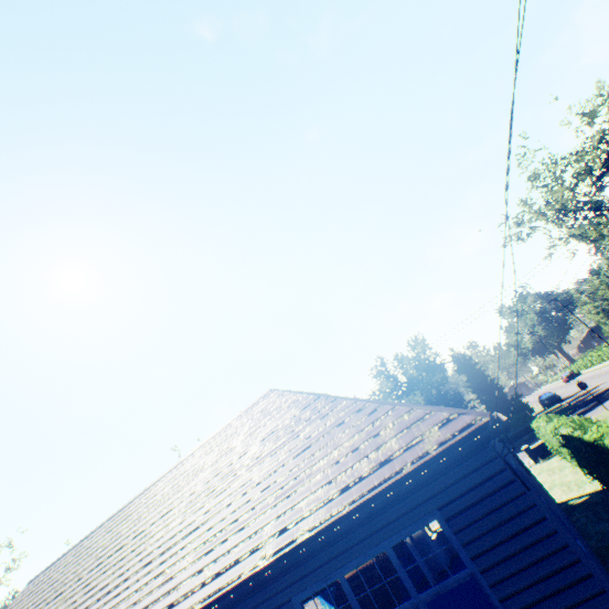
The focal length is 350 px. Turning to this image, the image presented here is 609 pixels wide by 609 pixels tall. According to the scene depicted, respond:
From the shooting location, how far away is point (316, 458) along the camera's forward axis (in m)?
7.41

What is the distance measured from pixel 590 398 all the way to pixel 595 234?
20257 millimetres

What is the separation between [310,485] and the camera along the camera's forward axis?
6.83 metres

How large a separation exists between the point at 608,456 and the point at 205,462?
10.6 m

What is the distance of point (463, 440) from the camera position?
5.30m

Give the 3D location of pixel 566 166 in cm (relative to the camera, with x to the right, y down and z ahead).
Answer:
(2628, -1395, 3674)

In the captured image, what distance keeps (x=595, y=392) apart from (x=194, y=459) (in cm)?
3756

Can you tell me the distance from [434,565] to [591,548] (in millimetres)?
6414

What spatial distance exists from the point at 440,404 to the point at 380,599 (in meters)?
34.0

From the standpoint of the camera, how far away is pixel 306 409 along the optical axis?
31.1 ft

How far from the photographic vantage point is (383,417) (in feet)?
22.6

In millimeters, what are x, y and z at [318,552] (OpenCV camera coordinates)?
(199, 4096, 5972)

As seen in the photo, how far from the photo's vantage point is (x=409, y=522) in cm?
552

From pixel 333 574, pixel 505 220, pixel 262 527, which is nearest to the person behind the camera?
pixel 505 220

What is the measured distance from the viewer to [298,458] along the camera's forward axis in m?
7.89

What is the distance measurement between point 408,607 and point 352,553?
97 centimetres

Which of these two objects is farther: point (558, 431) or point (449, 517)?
point (558, 431)

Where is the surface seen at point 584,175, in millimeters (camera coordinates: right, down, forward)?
(27694, -12775, 36378)

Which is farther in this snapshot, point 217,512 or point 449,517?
point 217,512

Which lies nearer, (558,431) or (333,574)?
(333,574)

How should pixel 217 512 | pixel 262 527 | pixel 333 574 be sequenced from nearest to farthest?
pixel 333 574 < pixel 262 527 < pixel 217 512

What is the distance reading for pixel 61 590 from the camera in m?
12.0

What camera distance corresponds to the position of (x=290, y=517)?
6.51m
